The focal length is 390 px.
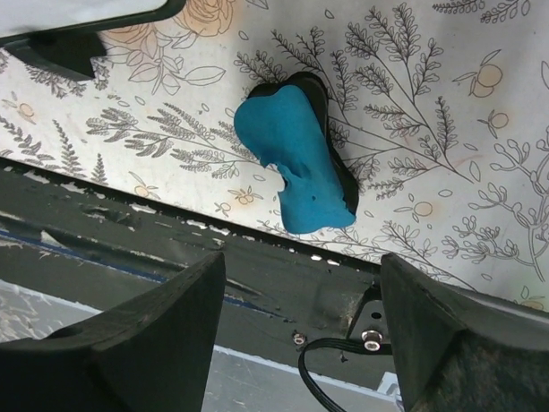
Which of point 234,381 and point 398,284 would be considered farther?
point 234,381

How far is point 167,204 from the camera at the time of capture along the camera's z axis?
0.238 metres

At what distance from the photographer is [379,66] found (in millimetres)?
159

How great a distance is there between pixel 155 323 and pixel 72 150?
0.182 meters

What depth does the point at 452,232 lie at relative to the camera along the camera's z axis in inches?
7.70

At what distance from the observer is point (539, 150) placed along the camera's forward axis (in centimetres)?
16.0

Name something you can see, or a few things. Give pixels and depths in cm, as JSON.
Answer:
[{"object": "blue eraser", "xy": [301, 164], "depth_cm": 17.0}]

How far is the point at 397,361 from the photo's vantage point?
0.118 meters

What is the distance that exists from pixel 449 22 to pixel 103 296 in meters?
0.291

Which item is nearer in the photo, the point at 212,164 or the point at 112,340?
the point at 112,340

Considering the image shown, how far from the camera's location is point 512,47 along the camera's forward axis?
141mm

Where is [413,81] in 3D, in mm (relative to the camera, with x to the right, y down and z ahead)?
(58, -52, 158)

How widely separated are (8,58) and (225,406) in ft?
1.051

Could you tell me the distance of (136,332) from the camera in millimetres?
74

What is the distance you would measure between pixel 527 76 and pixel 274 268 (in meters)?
0.166

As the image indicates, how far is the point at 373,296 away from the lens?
0.752 ft

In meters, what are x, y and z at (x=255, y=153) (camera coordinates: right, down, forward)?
(-0.008, -0.023, 0.172)

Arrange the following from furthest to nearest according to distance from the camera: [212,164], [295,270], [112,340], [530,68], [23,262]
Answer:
1. [23,262]
2. [295,270]
3. [212,164]
4. [530,68]
5. [112,340]
